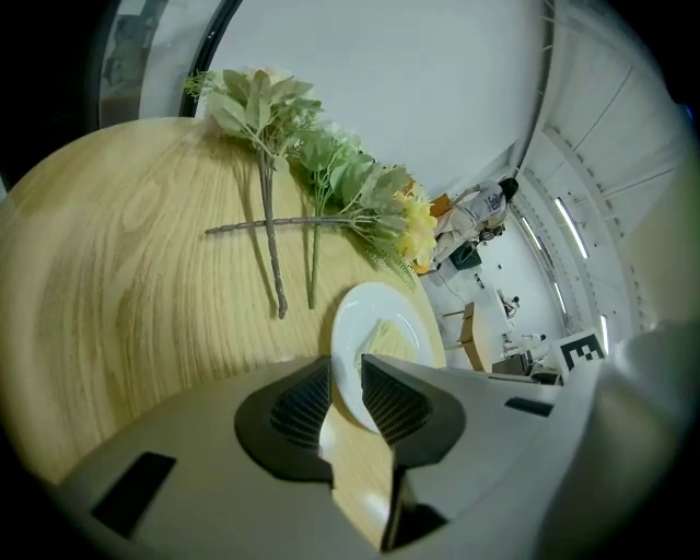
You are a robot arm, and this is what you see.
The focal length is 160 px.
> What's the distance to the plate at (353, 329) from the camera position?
~0.137 m
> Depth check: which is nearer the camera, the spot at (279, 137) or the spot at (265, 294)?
The spot at (265, 294)
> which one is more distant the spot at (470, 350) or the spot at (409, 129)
The spot at (470, 350)
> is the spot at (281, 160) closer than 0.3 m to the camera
Yes
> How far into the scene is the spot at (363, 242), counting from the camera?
~0.230 m
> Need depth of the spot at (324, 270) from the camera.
~0.158 m
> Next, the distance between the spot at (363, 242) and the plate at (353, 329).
~0.134 m
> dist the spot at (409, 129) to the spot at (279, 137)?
~1.259 m
